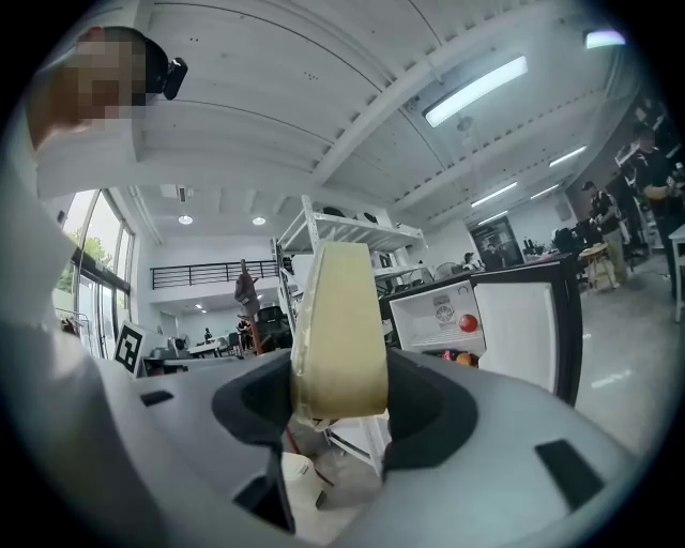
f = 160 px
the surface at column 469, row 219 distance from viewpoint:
432.9 cm.
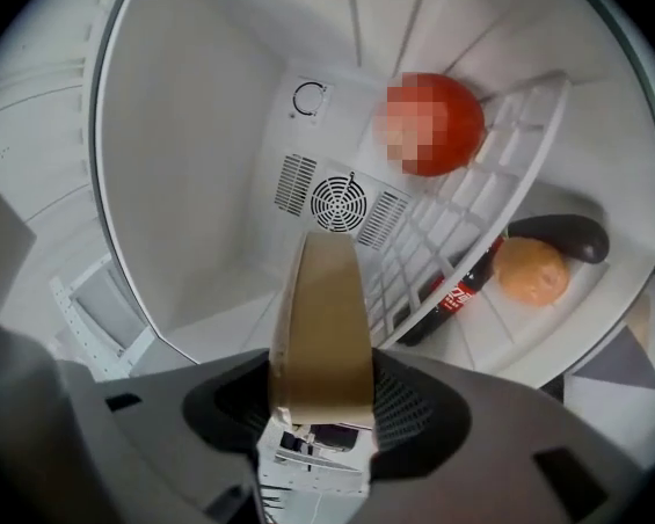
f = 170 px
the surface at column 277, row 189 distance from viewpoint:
25.3 cm.
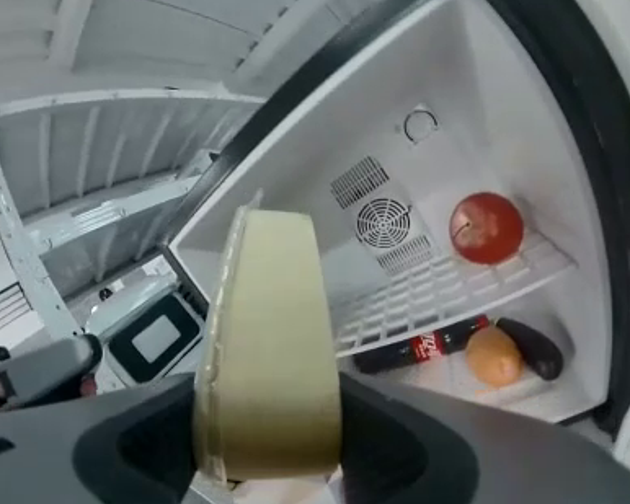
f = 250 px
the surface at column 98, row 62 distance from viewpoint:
101.1 cm.
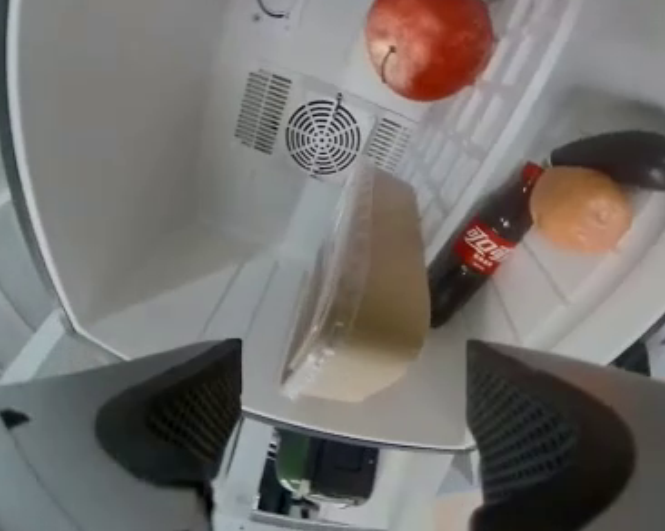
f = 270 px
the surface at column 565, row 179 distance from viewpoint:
17.4 cm.
